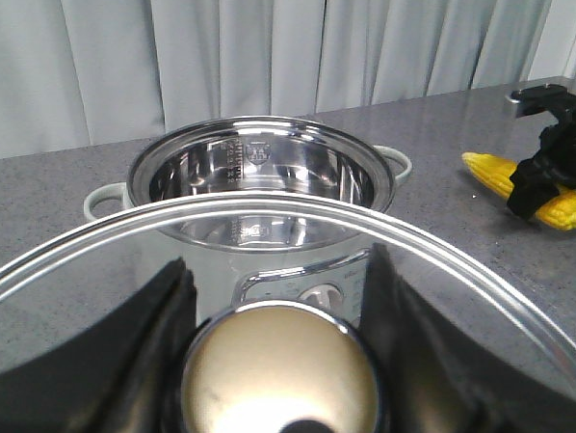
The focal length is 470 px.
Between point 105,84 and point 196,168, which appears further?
point 105,84

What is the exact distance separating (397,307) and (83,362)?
61mm

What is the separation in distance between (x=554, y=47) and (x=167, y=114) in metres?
0.873

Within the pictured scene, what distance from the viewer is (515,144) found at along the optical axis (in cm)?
80.1

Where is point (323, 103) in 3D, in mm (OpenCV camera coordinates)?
(67, -213, 885)

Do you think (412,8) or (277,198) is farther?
(412,8)

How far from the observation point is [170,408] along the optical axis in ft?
0.297

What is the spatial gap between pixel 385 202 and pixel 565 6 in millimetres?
896

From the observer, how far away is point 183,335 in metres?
0.105

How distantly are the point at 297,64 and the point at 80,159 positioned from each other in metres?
0.386

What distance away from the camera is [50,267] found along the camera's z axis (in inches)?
6.51

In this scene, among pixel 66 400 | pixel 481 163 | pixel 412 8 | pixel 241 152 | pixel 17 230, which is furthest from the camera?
pixel 412 8

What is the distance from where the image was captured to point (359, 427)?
0.088 metres

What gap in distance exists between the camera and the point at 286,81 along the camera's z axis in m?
0.822

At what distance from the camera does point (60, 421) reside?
62 millimetres

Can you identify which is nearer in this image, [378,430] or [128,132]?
[378,430]

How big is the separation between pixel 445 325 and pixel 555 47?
1188mm

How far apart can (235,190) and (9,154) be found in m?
0.391

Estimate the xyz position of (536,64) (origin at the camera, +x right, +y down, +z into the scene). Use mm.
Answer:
(568, -347, 1068)

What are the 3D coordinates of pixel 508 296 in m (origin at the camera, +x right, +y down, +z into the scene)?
(0.073, 0.026, 0.160)

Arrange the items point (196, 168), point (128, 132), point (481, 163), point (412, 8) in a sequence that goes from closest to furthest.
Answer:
point (196, 168) → point (481, 163) → point (128, 132) → point (412, 8)

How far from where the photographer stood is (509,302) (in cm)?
15.9

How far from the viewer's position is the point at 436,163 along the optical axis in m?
0.733
